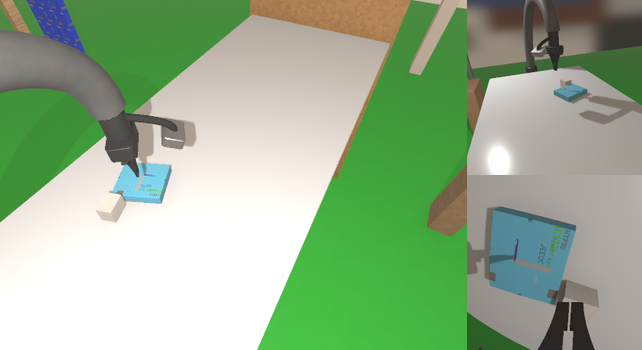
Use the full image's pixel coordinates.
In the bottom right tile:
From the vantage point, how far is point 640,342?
0.322m

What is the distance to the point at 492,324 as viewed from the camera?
0.349m

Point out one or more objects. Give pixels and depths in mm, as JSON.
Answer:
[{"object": "block", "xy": [580, 295], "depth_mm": 236}, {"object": "box", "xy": [528, 253], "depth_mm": 217}]

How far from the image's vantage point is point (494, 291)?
295 millimetres

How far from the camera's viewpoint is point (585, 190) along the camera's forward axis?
19.1 centimetres

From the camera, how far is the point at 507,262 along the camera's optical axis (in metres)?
0.229

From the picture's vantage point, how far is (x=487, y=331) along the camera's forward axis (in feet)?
6.296

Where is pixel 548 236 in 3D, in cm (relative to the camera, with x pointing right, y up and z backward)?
(-0.8, 3.1, -20.2)

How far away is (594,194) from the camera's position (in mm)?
192

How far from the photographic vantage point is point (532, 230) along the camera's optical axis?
20.1 centimetres
